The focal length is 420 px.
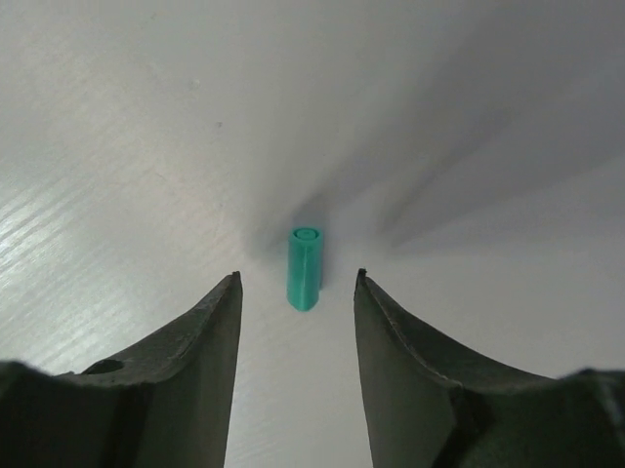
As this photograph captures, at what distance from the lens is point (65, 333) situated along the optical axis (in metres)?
0.18

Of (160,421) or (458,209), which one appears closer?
(160,421)

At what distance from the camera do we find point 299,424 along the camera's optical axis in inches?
8.17

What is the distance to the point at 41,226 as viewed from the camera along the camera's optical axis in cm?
15.5

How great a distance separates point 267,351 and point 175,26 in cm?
13.0

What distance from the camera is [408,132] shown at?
13.8 centimetres

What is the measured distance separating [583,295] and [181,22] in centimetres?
17.7

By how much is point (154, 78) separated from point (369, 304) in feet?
0.31

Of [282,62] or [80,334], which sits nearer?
[282,62]

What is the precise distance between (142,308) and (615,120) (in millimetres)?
185

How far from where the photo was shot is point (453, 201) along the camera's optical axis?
150 mm

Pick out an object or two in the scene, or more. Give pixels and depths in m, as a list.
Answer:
- loose teal cap [305,268]: 0.156 m

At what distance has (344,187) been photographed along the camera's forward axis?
147mm

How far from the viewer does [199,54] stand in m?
0.13

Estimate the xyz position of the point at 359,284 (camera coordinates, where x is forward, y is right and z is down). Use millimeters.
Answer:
(138, 15, 16)

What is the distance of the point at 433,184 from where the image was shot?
14.7 cm

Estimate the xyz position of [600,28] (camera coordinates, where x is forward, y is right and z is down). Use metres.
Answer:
(0.123, 0.084, -0.060)

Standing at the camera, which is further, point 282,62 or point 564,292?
point 564,292
